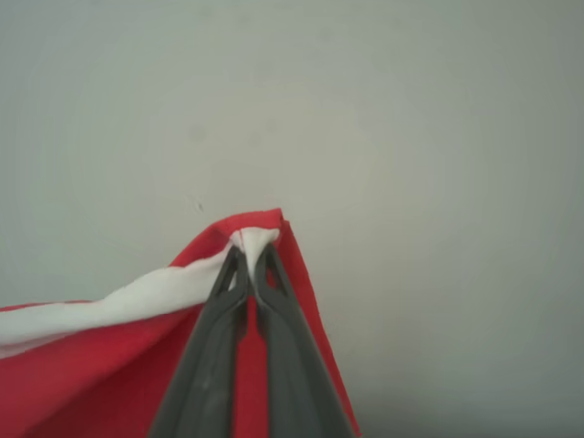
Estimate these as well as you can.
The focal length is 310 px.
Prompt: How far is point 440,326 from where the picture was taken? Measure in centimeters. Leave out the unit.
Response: 35.4

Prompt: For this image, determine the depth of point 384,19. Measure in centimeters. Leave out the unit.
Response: 28.5

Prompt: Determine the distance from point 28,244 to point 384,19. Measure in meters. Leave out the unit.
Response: 0.574

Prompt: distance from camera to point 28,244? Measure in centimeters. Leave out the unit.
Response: 44.2

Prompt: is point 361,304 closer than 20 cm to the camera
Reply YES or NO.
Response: NO

